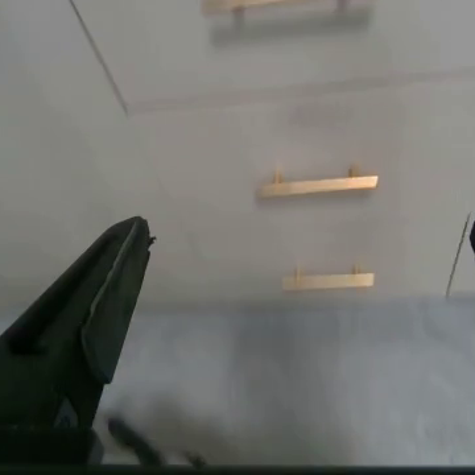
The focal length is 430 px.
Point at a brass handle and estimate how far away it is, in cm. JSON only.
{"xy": [359, 279], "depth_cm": 71.7}
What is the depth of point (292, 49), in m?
0.404
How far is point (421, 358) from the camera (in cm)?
74.7
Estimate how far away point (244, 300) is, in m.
0.838
